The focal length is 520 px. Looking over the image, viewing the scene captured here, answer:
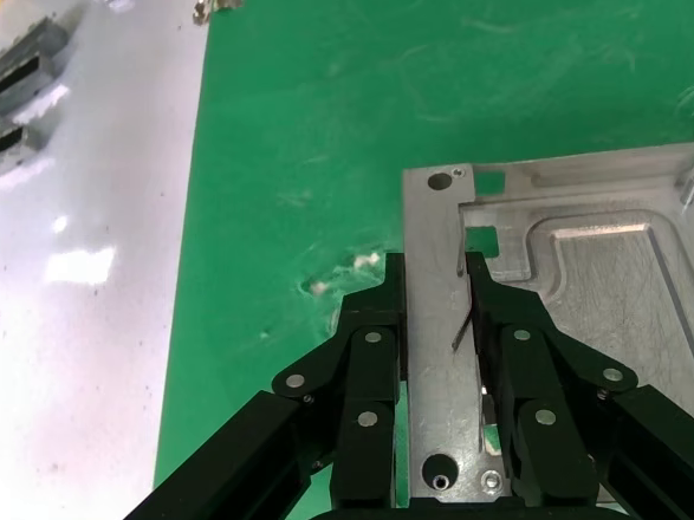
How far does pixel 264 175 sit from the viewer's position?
28.2 centimetres

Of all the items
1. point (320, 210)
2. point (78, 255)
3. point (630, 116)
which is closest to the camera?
point (630, 116)

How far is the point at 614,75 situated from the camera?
0.212m

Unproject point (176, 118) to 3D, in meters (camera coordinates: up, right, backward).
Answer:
(0.118, -0.141, -0.445)

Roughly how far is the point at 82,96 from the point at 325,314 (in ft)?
1.317

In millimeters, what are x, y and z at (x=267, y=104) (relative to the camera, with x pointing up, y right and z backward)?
(88, -44, -295)

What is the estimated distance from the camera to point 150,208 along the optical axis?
0.422 m

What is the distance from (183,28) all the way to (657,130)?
424mm

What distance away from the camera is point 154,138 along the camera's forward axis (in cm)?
44.7

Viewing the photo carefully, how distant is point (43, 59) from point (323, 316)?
0.464 m

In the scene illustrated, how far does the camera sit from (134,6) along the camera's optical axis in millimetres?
523

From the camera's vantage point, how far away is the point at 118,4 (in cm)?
53.3

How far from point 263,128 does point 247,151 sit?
0.052 ft

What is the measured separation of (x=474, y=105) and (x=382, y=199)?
0.203 feet

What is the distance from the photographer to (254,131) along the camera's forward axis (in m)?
0.294

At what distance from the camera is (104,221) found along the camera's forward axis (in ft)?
1.443

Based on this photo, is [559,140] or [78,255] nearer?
[559,140]

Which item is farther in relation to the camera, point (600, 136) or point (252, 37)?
point (252, 37)

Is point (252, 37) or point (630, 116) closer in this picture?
point (630, 116)

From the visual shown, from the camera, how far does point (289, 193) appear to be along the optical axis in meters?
0.271

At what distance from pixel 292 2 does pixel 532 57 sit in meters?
0.156

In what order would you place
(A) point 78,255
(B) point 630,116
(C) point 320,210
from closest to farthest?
(B) point 630,116 → (C) point 320,210 → (A) point 78,255

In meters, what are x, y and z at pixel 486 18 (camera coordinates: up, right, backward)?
(0.120, 0.069, -0.249)
